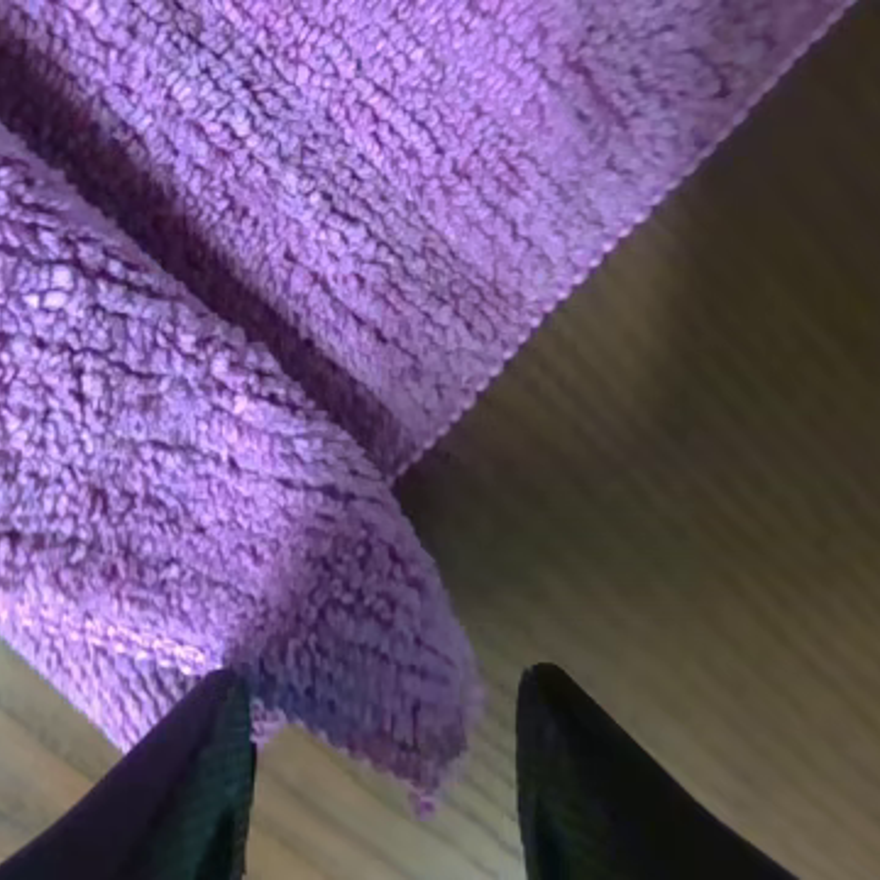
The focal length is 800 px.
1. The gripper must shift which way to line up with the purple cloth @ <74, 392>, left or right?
left
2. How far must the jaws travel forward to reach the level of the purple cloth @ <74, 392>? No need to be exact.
about 0.02 m
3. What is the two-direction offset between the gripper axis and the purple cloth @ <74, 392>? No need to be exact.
left: 0.04 m, up: 0.04 m
